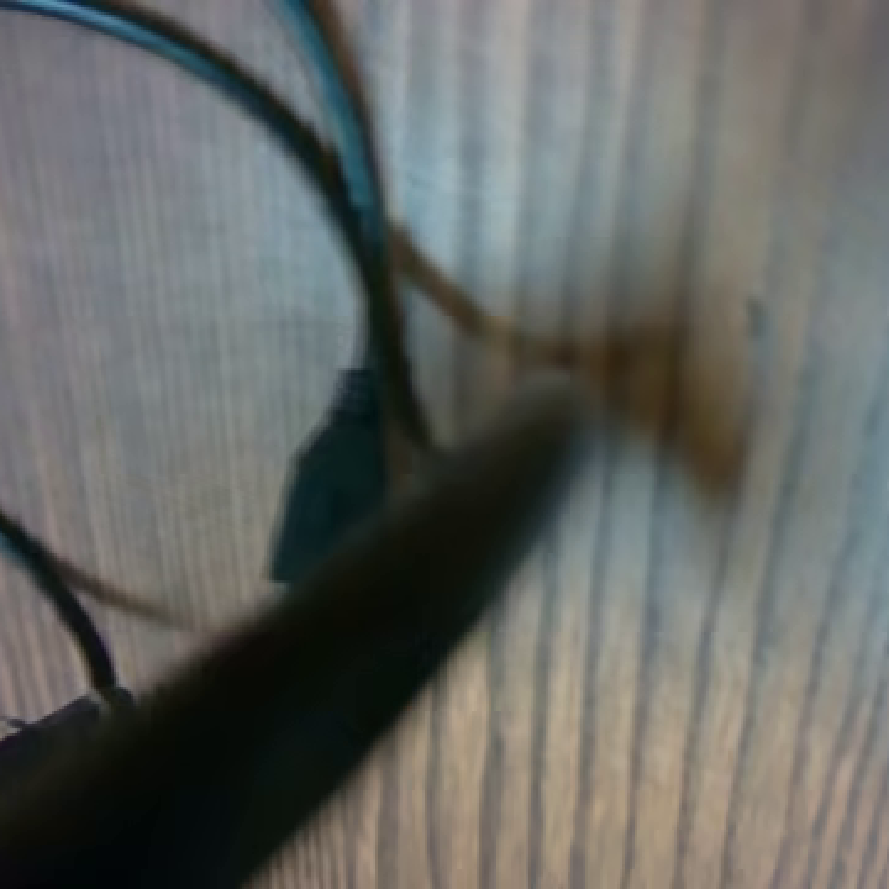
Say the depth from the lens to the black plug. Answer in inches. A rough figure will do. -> It's roughly 6in from the lens.
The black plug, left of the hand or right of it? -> Going by the photo, left.
